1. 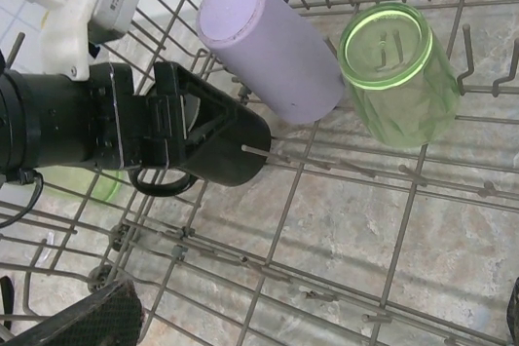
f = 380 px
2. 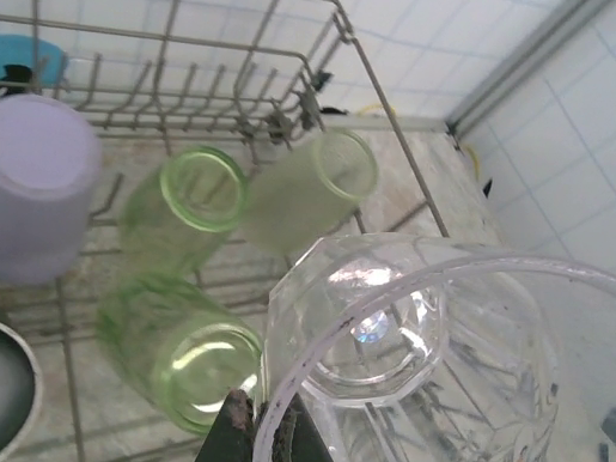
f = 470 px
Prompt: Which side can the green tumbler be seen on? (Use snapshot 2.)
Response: left

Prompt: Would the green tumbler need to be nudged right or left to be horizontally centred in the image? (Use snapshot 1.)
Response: left

